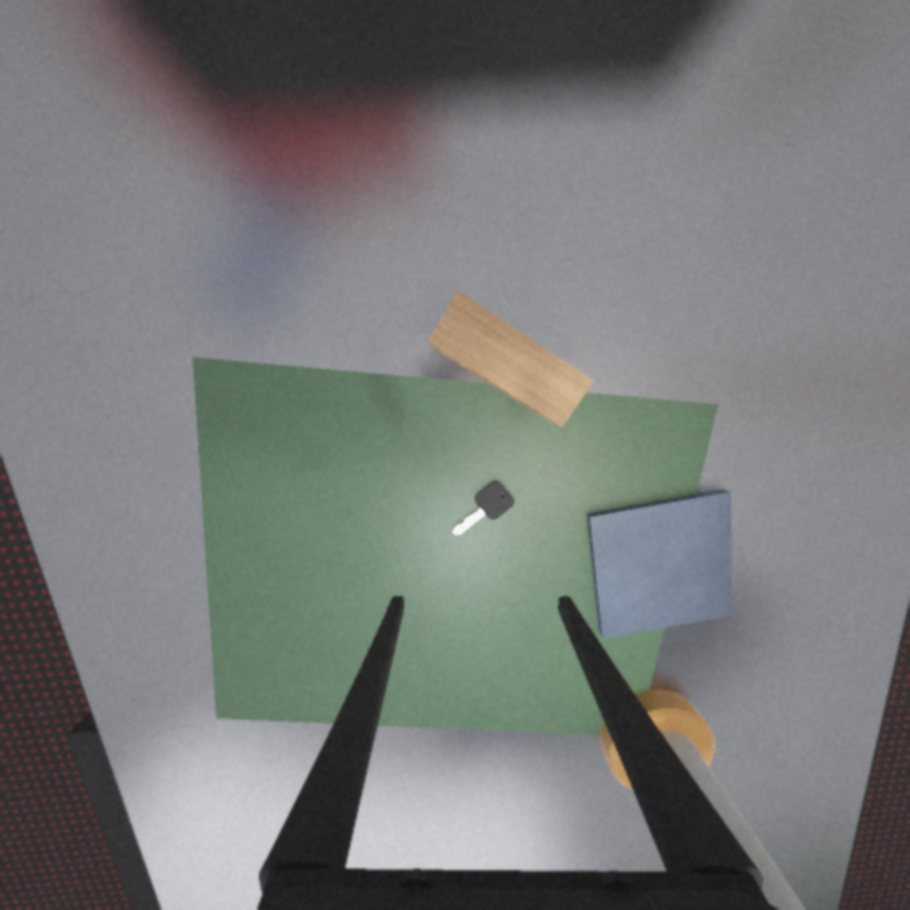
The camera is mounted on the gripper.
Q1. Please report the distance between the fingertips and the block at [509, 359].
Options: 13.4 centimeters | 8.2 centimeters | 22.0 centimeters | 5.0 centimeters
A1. 13.4 centimeters

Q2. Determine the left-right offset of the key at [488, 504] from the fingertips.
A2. Right by 1.2 centimeters

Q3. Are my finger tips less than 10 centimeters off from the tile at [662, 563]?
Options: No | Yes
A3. No

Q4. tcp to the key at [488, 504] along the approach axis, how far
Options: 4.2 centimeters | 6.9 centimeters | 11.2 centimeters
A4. 11.2 centimeters

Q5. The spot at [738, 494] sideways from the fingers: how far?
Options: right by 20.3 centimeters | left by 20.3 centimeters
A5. right by 20.3 centimeters

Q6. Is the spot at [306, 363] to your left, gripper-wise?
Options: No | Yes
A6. Yes

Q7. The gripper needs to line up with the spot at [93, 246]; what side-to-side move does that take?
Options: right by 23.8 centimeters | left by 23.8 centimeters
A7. left by 23.8 centimeters

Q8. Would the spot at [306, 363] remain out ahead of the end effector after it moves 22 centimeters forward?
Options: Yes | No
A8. No

